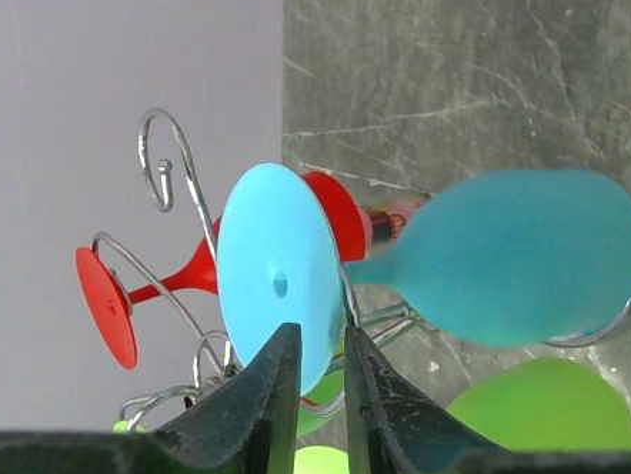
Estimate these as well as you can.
From the camera, how far is the point at (414,29)? Give it in meters.
=> 0.54 metres
How much distance separates the camera from the point at (119,10)? Give it in meters.
=> 0.56 metres
Judging from the image, how far is the point at (300,164) from the point at (84,390)? Give it in meters.
=> 0.37 metres
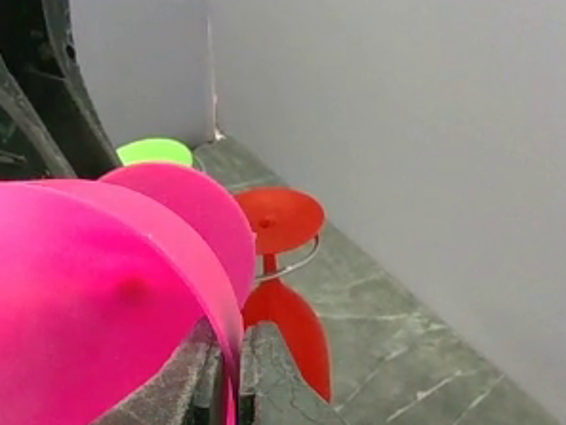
From the camera, how far is the point at (496,103)? Give it in meters.
=> 0.68 metres
How much distance separates the camera from the point at (292,73)? Give it in meters.
=> 0.93 metres
Judging from the image, how far is the point at (50,174) from the point at (382,29)? Give it in meters.
=> 0.55 metres
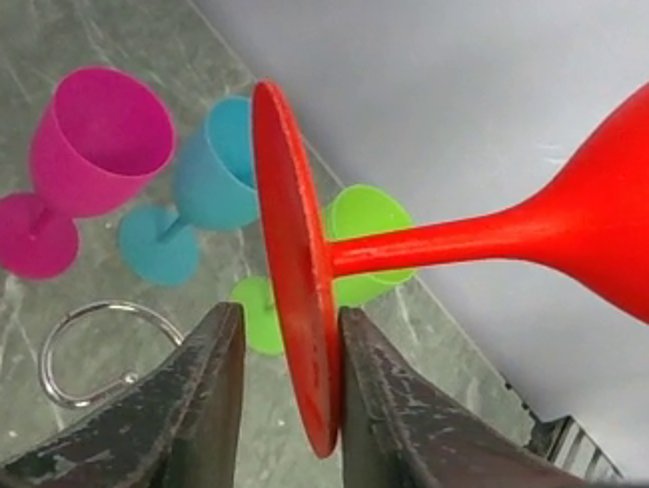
From the camera, how far is the point at (342,319)? Give it in meters.
=> 0.14 metres
How much distance separates the camera from the point at (454,31)? Give it in meters.
=> 0.75 metres
Judging from the image, how far is the point at (552,373) from the point at (70,269)? Give it in meters.
=> 0.54 metres
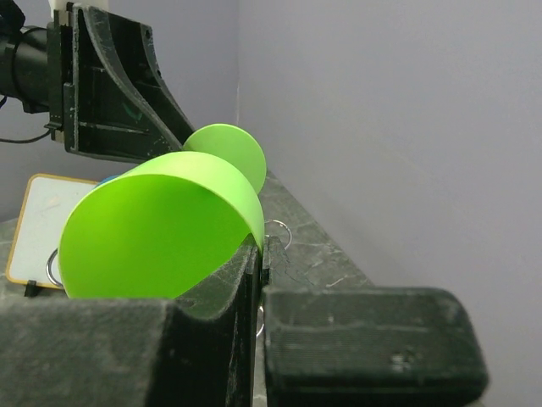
From the camera, how far is the point at (382,173)? Give it in meters.
=> 0.61 metres
How much distance separates the camera from the point at (383,272)? Give it in meters.
=> 0.70 metres
Judging from the image, how far is the point at (521,89) from the point at (143,132)? Give it in meters.
=> 0.41 metres
